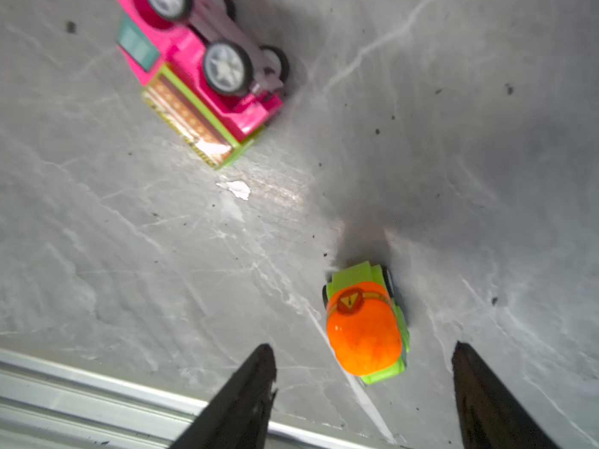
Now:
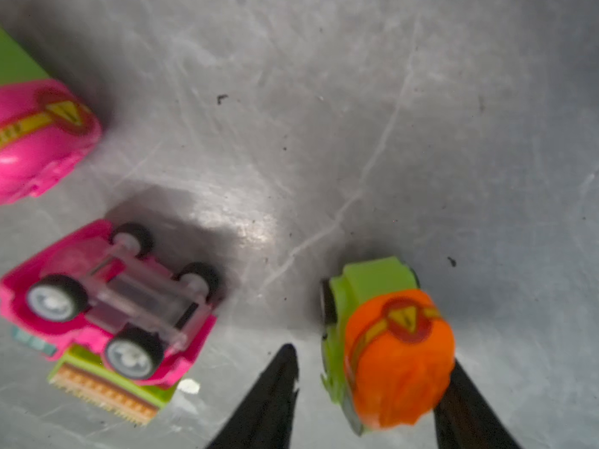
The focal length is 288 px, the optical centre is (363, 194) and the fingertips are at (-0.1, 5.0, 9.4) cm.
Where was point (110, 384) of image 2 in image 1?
[195, 112]
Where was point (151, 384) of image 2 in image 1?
[231, 118]
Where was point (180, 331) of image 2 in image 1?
[264, 75]
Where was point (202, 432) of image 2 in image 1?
[244, 242]
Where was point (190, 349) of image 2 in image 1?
[266, 101]
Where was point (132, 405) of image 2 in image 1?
[209, 140]
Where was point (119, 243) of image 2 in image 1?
out of view
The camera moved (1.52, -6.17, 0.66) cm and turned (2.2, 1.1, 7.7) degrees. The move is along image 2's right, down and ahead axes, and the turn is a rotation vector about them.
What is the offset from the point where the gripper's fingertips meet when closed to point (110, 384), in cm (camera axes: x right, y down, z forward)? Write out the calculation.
In image 1: (195, 112)
Lens distortion: small
Corrected for the turn = (195, 112) rotated by (-2.2, -1.1, -7.7) degrees = (180, 146)
Disparity in y = 146 - 384 = -238 px
Pixels from centre = 146 - 194 = -48 px
Depth = (focal length * move down - pixels from centre * move ahead) / disparity = (288 * (-6.17) - (-48) * 0.66) / (-238) = (-1776.96 - (-31.68)) / (-238) = -1745.28 / (-238) = 7.3 cm
Right of the camera: about -6.5 cm
Down from the camera: about 4.6 cm
Offset = (right, down, depth) - fingertips = (-6.5, 4.6, 7.3) - (-0.1, 5.0, 9.4) = (-6.4, -0.4, -2.1) cm
Would closing now pinch that exact spot? no
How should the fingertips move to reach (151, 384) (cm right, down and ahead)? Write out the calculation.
In image 1: (231, 118)
Lens distortion: small
Corrected for the turn = (231, 118) rotated by (-2.2, -1.1, -7.7) degrees = (217, 148)
Disparity in y = 148 - 384 = -236 px
Pixels from centre = 148 - 194 = -46 px
Depth = (focal length * move down - pixels from centre * move ahead) / disparity = (288 * (-6.17) - (-46) * 0.66) / (-236) = (-1776.96 - (-30.36)) / (-236) = -1746.6 / (-236) = 7.4 cm
Right of the camera: about -5.5 cm
Down from the camera: about 4.6 cm
Offset = (right, down, depth) - fingertips = (-5.5, 4.6, 7.4) - (-0.1, 5.0, 9.4) = (-5.4, -0.4, -2.0) cm
Would closing now pinch that exact spot? no
